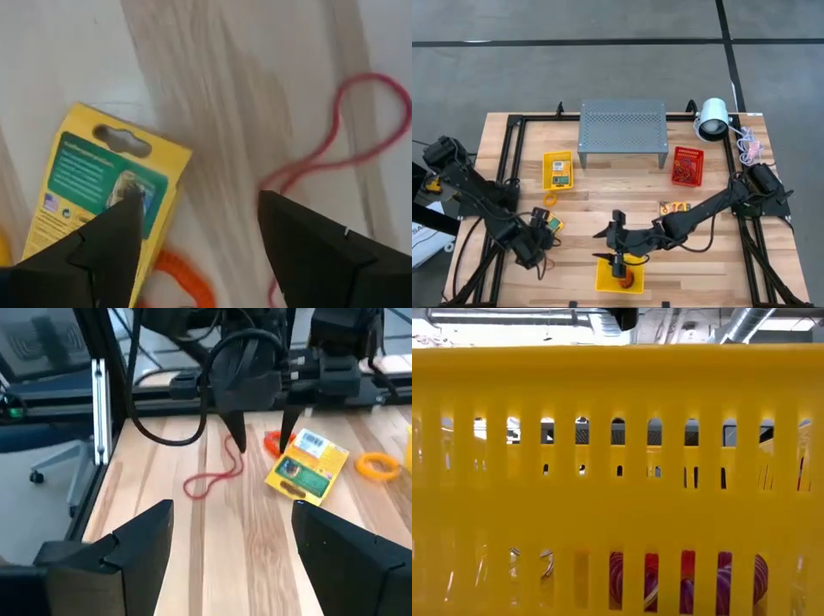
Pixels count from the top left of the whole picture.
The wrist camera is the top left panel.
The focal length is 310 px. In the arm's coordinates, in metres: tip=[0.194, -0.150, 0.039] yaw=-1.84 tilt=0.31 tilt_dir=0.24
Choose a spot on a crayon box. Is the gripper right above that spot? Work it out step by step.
Crayon box: pixel (104, 195)
Spot straight below the gripper: (211, 180)
Gap right in the picture ≈ -0.053 m
Gap up in the picture ≈ -0.005 m
Picture right, in the arm's axes = (cos(yaw), sin(yaw)) = (cos(-1.84), sin(-1.84)) = (-0.266, -0.964)
Picture up, in the arm's axes = (-sin(yaw), cos(yaw)) = (0.964, -0.266)
Move = gap right × picture right + gap up × picture up = -0.053 × (-0.266, -0.964) + (-0.005) × (0.964, -0.266) = (0.009, 0.052) m
New position = tip + move = (0.194, -0.150) + (0.009, 0.052) = (0.203, -0.098) m
Length of the move = √(0.009² + 0.052²) = 0.053 m
Lined up (within 0.02 m)? 0.053 ≥ 0.02, so no
